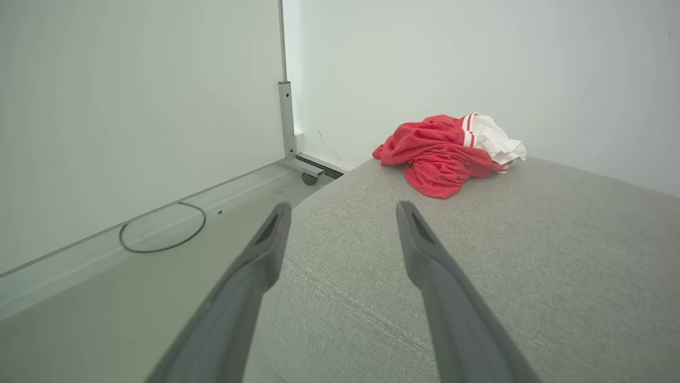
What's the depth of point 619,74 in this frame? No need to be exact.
The distance between the camera and point 619,74 comes out to 487 millimetres.
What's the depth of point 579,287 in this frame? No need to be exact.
The distance between the camera and point 579,287 comes out to 230 millimetres.
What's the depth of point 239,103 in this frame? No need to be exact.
The distance between the camera and point 239,103 comes out to 814 millimetres.
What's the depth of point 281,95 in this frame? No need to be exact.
The distance between the camera and point 281,95 comes out to 920 millimetres.
